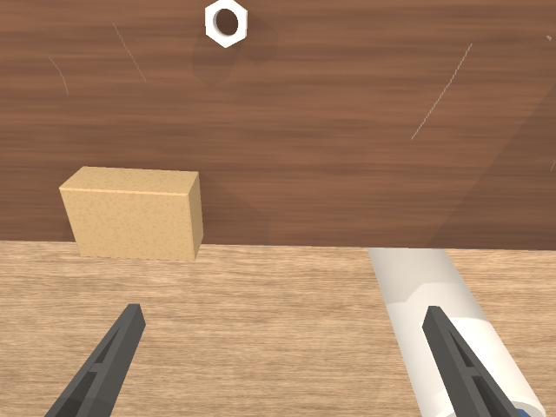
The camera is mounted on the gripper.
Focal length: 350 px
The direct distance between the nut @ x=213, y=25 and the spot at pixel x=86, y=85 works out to 68 mm.
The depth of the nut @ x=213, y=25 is 143 mm.
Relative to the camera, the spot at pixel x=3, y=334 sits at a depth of 1419 mm.
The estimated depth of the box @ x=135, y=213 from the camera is 171 mm.
